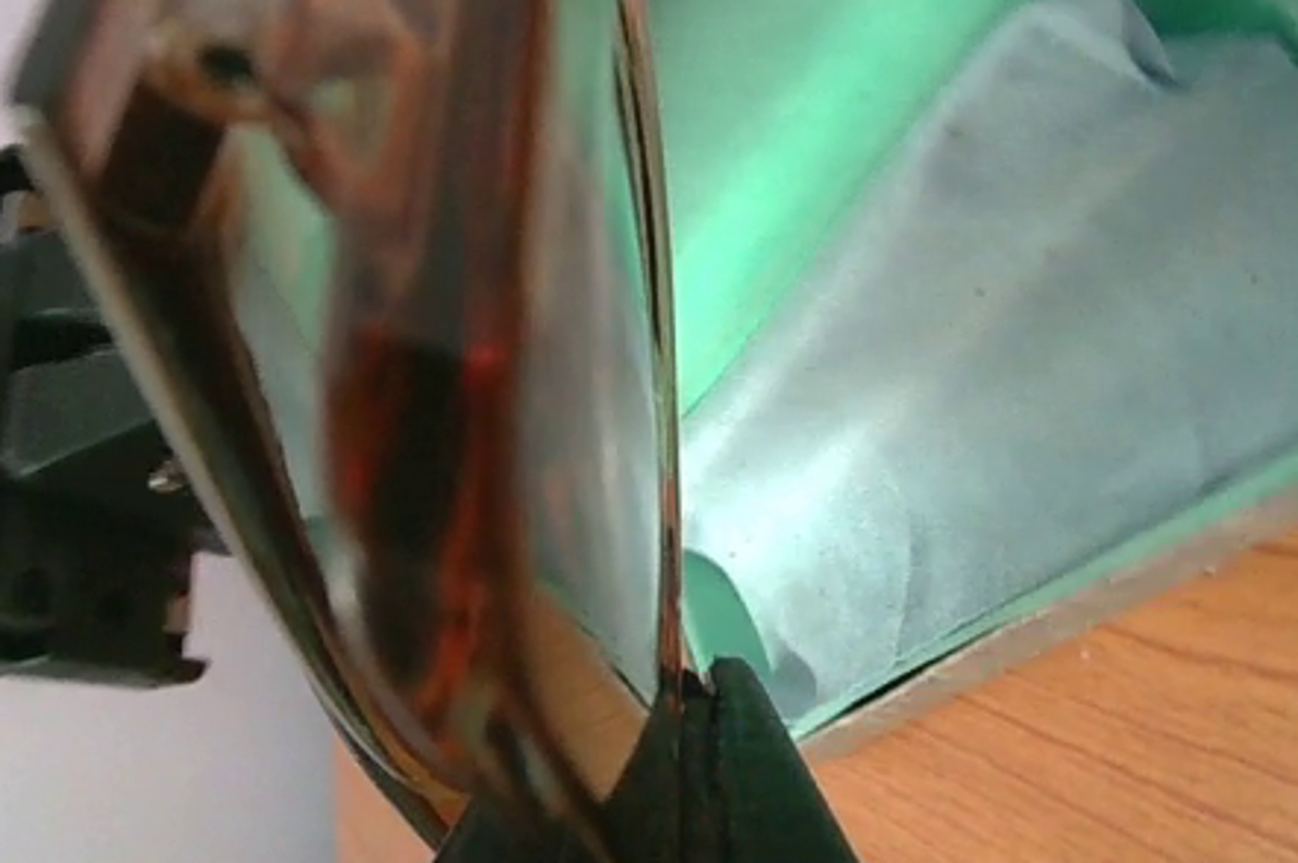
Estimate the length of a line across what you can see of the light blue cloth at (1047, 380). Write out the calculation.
True size ≈ 5.7 cm
Edge pixels: (907, 140), (1135, 530)
Apparent size = √((1135 - 907)² + (530 - 140)²) = 452 px
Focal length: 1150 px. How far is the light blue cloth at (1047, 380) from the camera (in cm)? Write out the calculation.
Depth = focal length · true size / apparent size = 1150 · 5.7 / 452 = 14.5 cm
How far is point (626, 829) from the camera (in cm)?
7.4
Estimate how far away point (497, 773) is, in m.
0.068
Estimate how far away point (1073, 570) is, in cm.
14.7
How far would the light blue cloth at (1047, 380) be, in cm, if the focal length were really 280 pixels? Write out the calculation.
Depth = focal length · true size / apparent size = 280 · 5.7 / 452 = 3.5 cm
